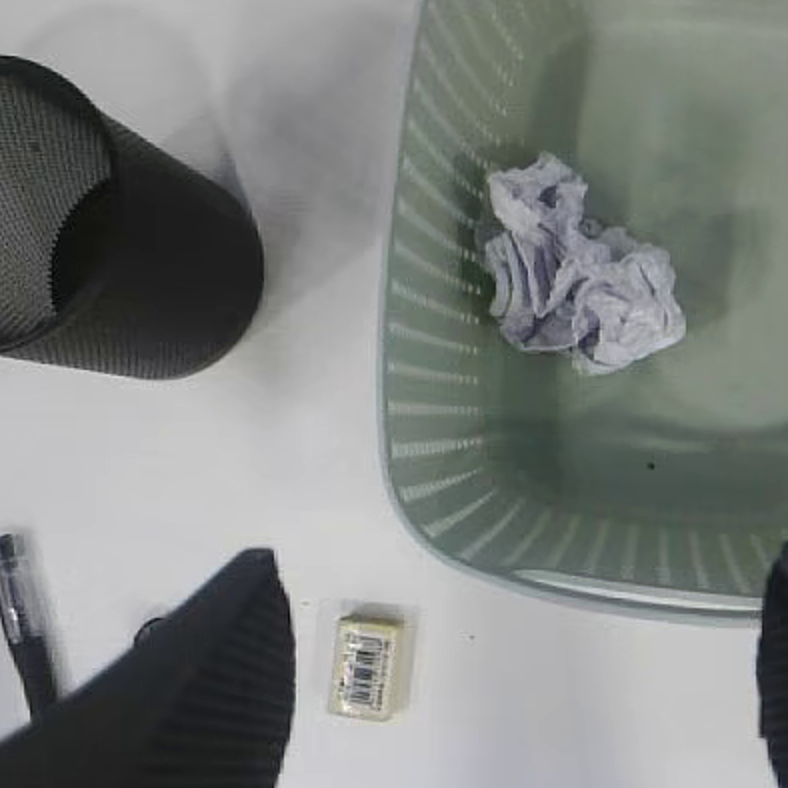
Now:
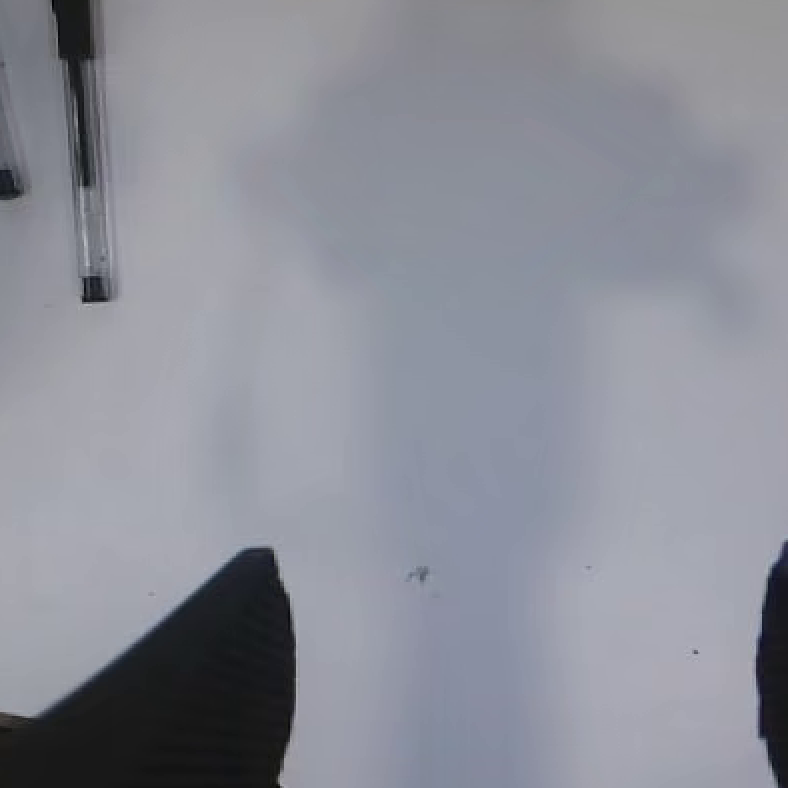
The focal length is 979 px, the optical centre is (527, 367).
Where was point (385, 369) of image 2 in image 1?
out of view
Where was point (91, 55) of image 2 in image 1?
out of view
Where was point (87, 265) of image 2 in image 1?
out of view
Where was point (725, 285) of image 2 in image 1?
out of view
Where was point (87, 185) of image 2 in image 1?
out of view
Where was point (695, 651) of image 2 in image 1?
out of view
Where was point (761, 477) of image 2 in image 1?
out of view
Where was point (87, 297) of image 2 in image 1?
out of view
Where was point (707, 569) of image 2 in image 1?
out of view
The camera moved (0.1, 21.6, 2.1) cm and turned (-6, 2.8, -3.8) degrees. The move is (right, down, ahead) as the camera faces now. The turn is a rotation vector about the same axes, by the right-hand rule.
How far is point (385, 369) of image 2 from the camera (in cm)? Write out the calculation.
Same point in image 1: out of view, so can't triangulate
Estimated depth ≈ 33.1 cm
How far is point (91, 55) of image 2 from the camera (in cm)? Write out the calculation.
Same point in image 1: out of view, so can't triangulate
Estimated depth ≈ 33.5 cm
